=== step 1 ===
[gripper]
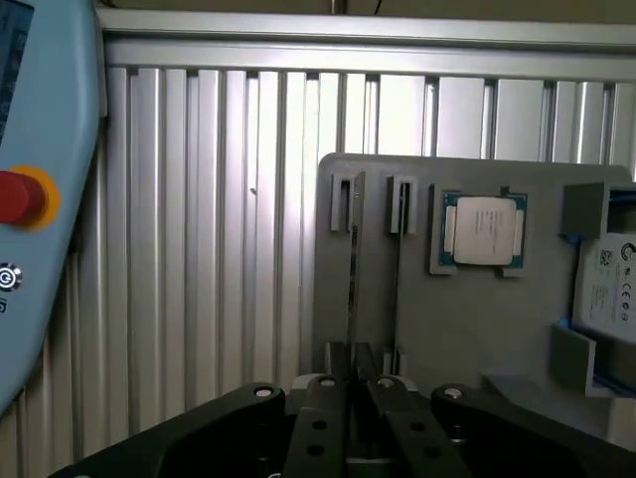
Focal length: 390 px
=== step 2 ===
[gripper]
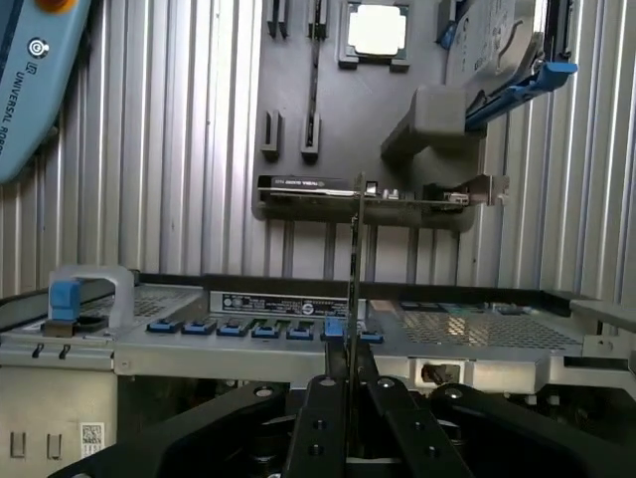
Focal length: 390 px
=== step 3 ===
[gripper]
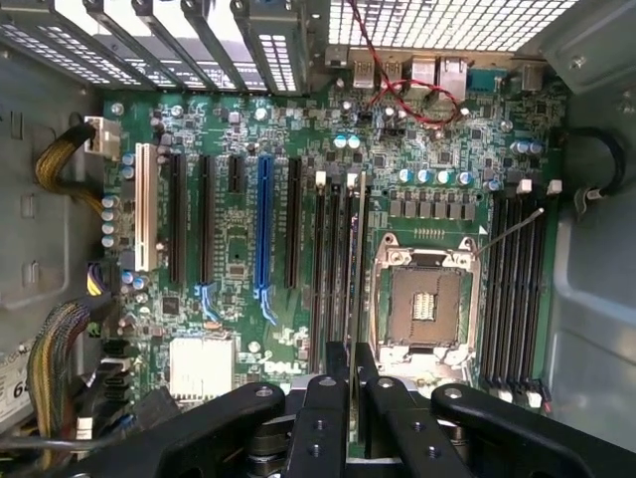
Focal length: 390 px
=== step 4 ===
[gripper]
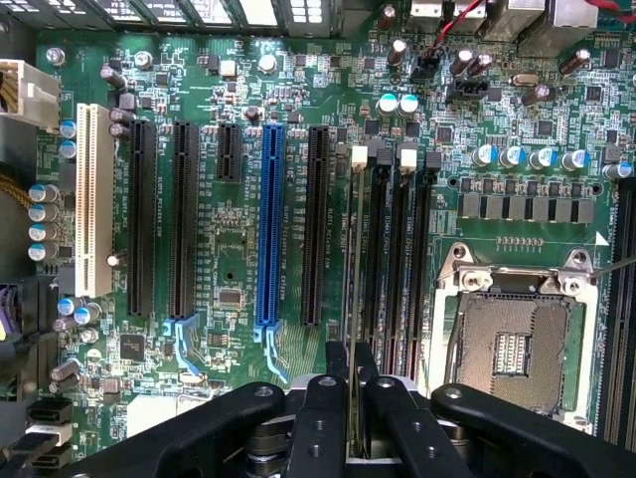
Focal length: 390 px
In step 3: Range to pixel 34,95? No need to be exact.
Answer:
22 cm, roughly.
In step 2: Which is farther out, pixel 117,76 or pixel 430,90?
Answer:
Pixel 117,76 is farther.
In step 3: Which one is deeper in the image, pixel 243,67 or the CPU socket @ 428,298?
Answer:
The CPU socket @ 428,298 is the farther one.
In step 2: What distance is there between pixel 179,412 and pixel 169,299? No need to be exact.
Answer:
Around 9 cm, point to point.
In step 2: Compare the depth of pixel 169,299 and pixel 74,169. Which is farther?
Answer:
I'd go with pixel 74,169.
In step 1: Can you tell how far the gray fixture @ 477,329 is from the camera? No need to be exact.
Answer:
It's about 26 cm away.
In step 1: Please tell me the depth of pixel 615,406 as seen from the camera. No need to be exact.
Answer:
Looks like 27 cm.
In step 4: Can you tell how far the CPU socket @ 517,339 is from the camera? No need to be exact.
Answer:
About 18 cm.
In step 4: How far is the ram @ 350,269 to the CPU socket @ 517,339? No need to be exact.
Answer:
The distance is about 9 cm.
